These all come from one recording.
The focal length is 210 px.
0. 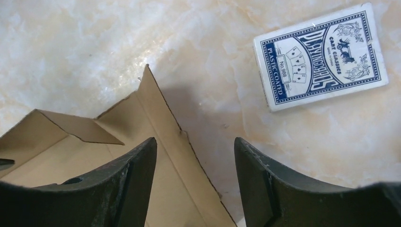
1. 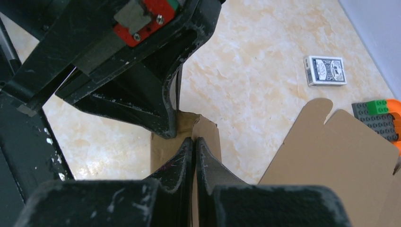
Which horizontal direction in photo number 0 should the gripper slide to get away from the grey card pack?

Left

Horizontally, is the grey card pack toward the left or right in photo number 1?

Right

